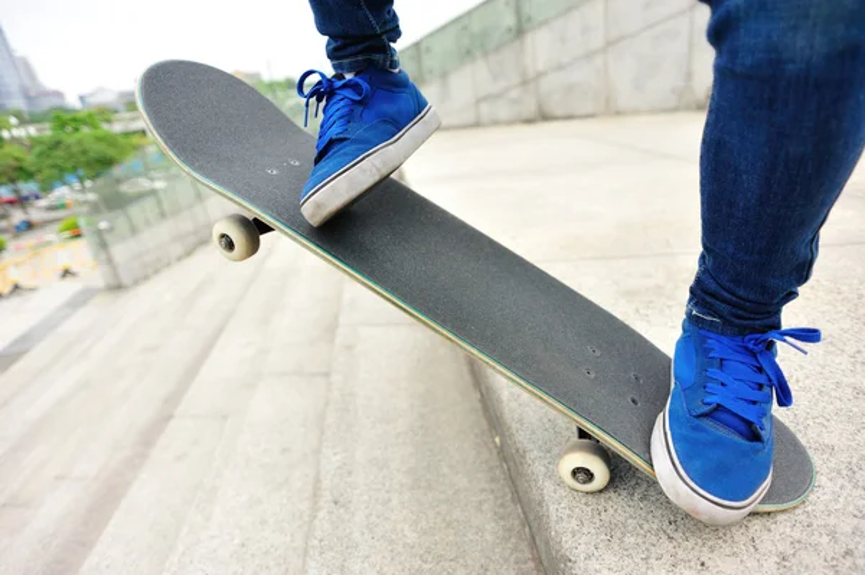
**For my lab report, what is the width of the blue sneaker at (721, 421)? Don't use digits.**
Eighty-six millimetres.

**Now determine: the blue sneaker at (721, 421) or the skateboard, which is farther from the camera?**
The skateboard.

**how far apart the skateboard at (436, 274) and the blue sneaker at (721, 421)
Don't use digits.**
Three hundred seven millimetres.

**Along its longest axis, how long is the skateboard? Don't use digits.**
Eight hundred thirty-three millimetres.

